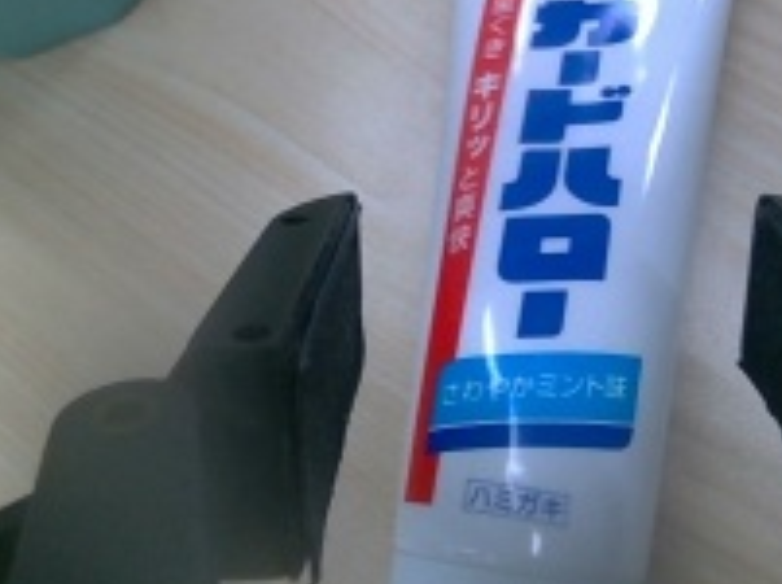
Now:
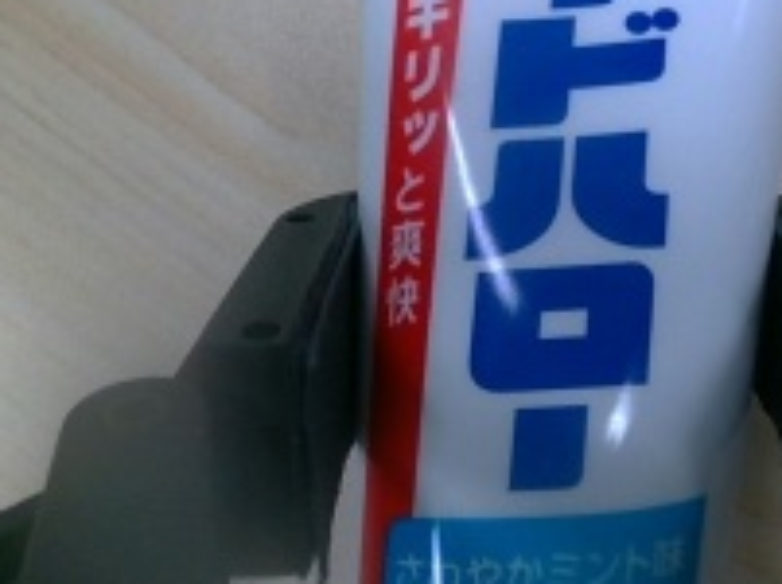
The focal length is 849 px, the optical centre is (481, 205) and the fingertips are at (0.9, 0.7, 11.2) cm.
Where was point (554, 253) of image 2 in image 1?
[552, 208]
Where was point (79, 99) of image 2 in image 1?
[243, 183]
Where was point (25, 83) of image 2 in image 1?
[208, 175]
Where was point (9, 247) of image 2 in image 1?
[186, 280]
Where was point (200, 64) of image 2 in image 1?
[326, 158]
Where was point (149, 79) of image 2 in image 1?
[291, 169]
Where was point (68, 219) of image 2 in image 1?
[228, 260]
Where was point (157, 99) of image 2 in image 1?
[296, 181]
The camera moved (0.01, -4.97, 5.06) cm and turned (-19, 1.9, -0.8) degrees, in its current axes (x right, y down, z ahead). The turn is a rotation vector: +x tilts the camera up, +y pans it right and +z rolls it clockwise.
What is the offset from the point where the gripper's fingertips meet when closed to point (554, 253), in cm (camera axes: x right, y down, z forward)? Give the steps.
In image 1: (552, 208)
Lens distortion: small
Corrected for the turn = (552, 208) rotated by (19, -1.9, 0.8) degrees = (529, -83)
Disparity in y = -83 - 253 = -336 px
Pixels from centre = -83 - 205 = -288 px
Depth = (focal length * move down - pixels from centre * move ahead) / disparity = (849 * (-4.97) - (-288) * 5.06) / (-336) = (-4219.53 - (-1457.28)) / (-336) = -2762.25 / (-336) = 8.2 cm
Right of the camera = (x - centre x) * depth / focal length = (554 - 481) * 8.2 / 849 = 0.7 cm
Down from the camera = (y - centre y) * depth / focal length = (253 - 205) * 8.2 / 849 = 0.5 cm
From the fingertips = (right, down, depth) - fingertips = (0.7, 0.5, 8.2) - (0.9, 0.7, 11.2) = (-0.2, -0.2, -3.0) cm
Between the fingers? maybe
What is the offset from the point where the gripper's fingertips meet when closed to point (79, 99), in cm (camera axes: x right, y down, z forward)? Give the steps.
In image 1: (243, 183)
Lens distortion: small
Corrected for the turn = (243, 183) rotated by (19, -1.9, 0.8) degrees = (197, -118)
Disparity in y = -118 - 99 = -217 px
Pixels from centre = -118 - 205 = -323 px
Depth = (focal length * move down - pixels from centre * move ahead) / disparity = (849 * (-4.97) - (-323) * 5.06) / (-217) = (-4219.53 - (-1634.38)) / (-217) = -2585.15 / (-217) = 11.9 cm
Right of the camera = (x - centre x) * depth / focal length = (79 - 481) * 11.9 / 849 = -5.6 cm
Down from the camera = (y - centre y) * depth / focal length = (99 - 205) * 11.9 / 849 = -1.5 cm
From the fingertips = (right, down, depth) - fingertips = (-5.6, -1.5, 11.9) - (0.9, 0.7, 11.2) = (-6.5, -2.2, 0.7) cm
Between the fingers? no
